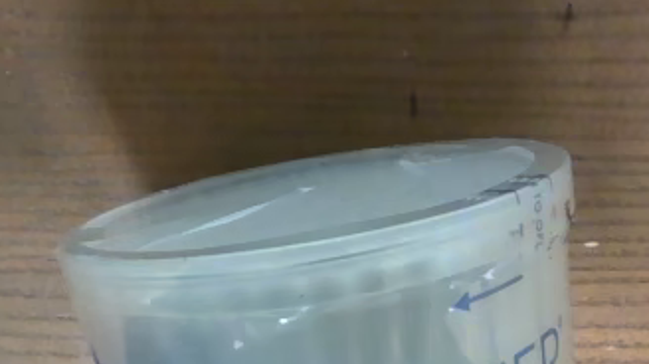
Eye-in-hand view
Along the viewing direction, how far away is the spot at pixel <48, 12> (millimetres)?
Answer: 138 mm
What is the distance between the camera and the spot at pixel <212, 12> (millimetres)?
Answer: 141 mm
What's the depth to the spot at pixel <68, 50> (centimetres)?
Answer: 13.9 cm
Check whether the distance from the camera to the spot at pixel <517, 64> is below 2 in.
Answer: no
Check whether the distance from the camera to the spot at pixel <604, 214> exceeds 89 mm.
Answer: yes
